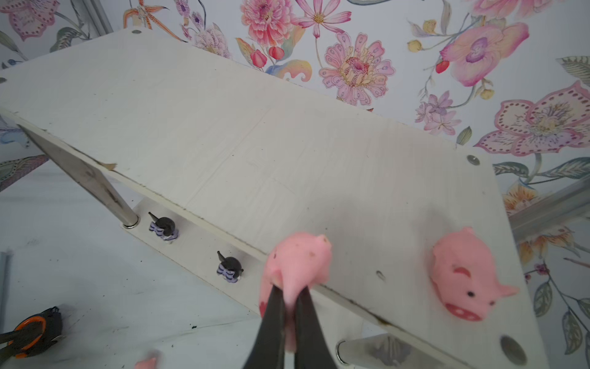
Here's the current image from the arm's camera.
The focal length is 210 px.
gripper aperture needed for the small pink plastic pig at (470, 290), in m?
0.039 m
